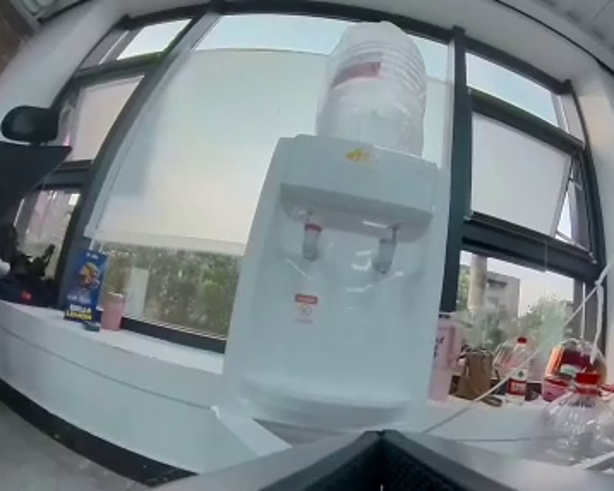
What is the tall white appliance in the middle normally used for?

Dispensing drinking water

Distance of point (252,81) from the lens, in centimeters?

Depth: 140.4 cm.

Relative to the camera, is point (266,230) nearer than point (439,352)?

yes

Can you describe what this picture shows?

A white water dispenser with a large clear bottle on top stands in front of big dark-framed windows, with bottles and other items along the white windowsill.

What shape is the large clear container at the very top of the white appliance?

Roughly cylindrical

